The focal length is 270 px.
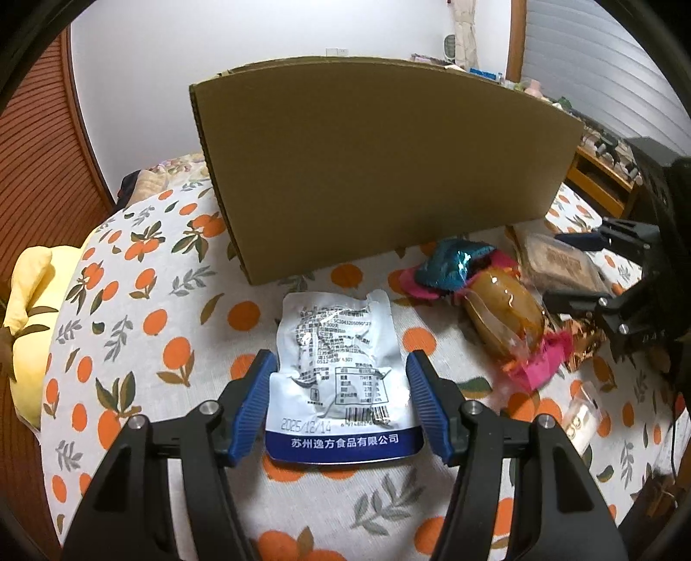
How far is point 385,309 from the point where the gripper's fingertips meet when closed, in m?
0.03

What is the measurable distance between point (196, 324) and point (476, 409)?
0.15 m

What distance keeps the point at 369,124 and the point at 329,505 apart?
17.0cm

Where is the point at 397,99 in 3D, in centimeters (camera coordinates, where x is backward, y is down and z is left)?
(-9.7, -8.4, -2.4)

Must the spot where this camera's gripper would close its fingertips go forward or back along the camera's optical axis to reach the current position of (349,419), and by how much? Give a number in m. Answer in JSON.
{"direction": "back", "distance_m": 0.033}

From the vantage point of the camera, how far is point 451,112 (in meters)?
0.11

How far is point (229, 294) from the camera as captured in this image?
15.8 centimetres

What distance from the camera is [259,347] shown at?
0.14m

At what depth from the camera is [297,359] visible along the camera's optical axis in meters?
0.12

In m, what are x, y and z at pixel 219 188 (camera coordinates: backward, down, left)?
(-0.106, -0.045, 0.057)

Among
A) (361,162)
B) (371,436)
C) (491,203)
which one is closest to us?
(371,436)

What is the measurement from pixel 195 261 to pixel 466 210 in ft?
0.68

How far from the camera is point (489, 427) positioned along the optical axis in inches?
2.47

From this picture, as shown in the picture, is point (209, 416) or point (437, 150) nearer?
point (209, 416)

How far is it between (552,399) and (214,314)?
0.21 meters

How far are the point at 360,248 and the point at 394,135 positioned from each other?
0.08 metres

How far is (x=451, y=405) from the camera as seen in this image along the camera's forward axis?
0.248 feet

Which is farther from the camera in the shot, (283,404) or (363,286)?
(363,286)

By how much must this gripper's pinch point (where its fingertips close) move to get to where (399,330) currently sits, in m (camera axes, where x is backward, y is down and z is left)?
(-0.013, -0.011, -0.031)

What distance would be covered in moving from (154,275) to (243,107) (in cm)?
15.4

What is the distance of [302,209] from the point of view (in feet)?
0.43

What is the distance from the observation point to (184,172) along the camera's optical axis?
878 millimetres

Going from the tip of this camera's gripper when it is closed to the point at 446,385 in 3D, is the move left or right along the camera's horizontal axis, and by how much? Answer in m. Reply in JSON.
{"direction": "right", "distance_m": 0.038}

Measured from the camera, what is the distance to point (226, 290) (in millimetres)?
161

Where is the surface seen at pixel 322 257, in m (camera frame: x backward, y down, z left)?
(-0.164, -0.018, 0.013)

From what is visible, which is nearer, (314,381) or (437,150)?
(314,381)

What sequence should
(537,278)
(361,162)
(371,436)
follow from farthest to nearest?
(537,278) → (361,162) → (371,436)
